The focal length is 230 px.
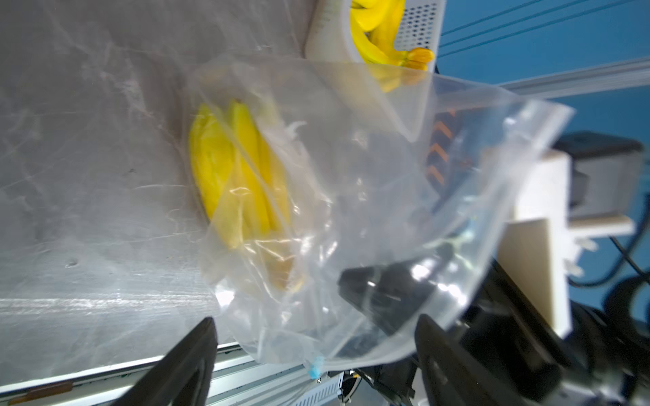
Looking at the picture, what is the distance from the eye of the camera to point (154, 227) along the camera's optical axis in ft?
0.720

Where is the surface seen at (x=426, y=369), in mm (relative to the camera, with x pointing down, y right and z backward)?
(62, 42, -89)

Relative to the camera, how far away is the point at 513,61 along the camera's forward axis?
0.660 m

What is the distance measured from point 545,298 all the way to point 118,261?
304 mm

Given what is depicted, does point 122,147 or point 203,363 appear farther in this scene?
point 122,147

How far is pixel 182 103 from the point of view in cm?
22.7

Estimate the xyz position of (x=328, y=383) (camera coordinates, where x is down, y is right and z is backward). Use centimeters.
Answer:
(34.7, 2.2, -45.8)

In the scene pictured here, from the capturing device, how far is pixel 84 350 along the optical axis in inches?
7.55

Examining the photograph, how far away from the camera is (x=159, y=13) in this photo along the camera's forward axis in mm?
207

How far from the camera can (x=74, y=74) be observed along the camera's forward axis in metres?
0.173

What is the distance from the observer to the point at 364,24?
37.4 centimetres

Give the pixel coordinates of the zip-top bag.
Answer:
(351,176)

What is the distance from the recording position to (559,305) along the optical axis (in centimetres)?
10.9

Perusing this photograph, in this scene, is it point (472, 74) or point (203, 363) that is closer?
point (203, 363)

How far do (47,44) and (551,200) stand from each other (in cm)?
31.7

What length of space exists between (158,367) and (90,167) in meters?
0.194

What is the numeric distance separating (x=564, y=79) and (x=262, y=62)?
0.863 meters

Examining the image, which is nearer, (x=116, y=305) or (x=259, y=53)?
(x=116, y=305)
